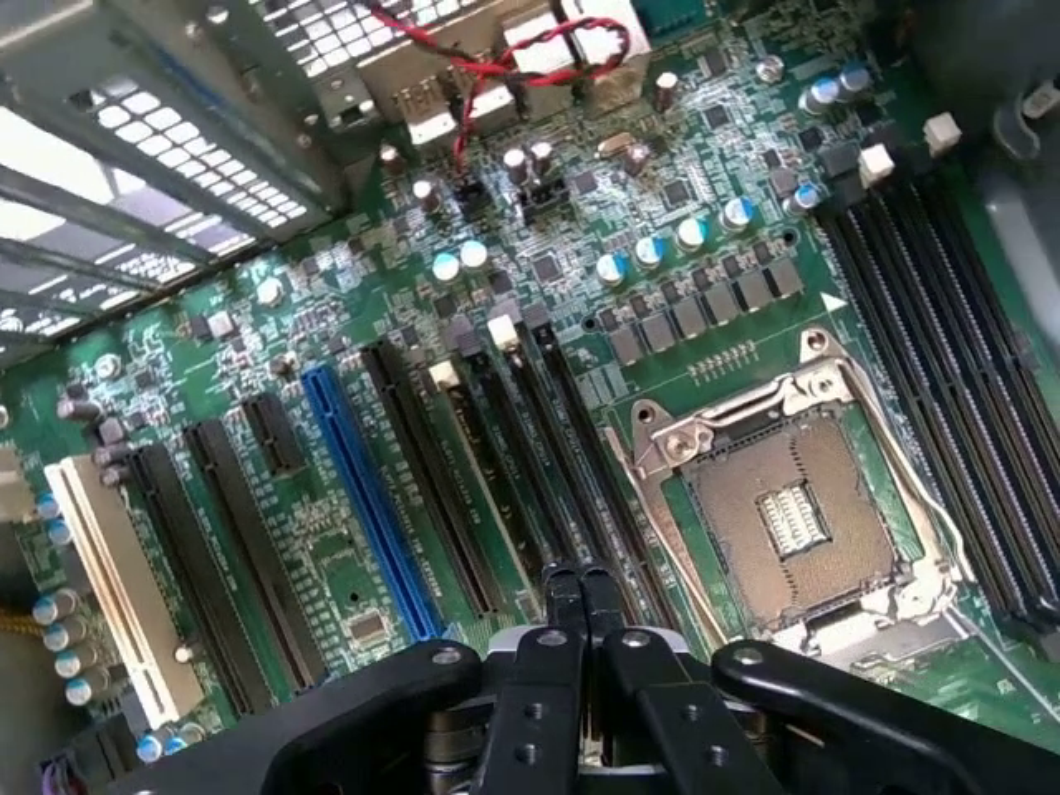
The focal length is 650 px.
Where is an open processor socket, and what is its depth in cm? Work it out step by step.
Location: (794, 497)
Edges: (737, 394), (858, 643)
Size in pixels = √((858 − 737)² + (643 − 394)²) = 277 px
Real size ≈ 8.1 cm
Depth = focal length × real size ÷ size in pixels = 650 × 8.1 ÷ 277 = 19.0 cm
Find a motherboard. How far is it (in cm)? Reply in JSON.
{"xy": [661, 249], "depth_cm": 19.1}
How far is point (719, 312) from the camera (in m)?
0.192
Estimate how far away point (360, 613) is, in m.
0.205
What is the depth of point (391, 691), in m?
0.092
